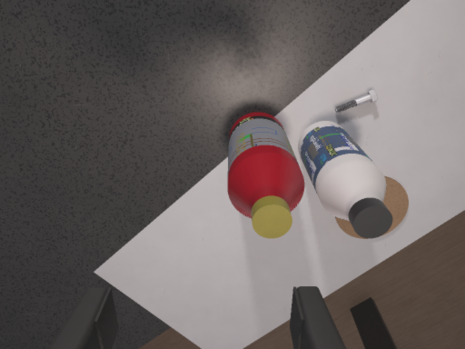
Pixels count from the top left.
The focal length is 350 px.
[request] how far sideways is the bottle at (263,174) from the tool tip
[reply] 3.8 cm to the right
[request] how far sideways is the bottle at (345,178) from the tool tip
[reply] 10.8 cm to the right
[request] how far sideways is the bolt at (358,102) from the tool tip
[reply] 15.3 cm to the right
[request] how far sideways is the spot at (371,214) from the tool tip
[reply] 11.8 cm to the right
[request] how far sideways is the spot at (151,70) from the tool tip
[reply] 7.5 cm to the left
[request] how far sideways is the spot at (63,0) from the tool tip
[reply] 15.7 cm to the left
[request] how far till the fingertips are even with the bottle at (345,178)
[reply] Roughly 16.6 cm
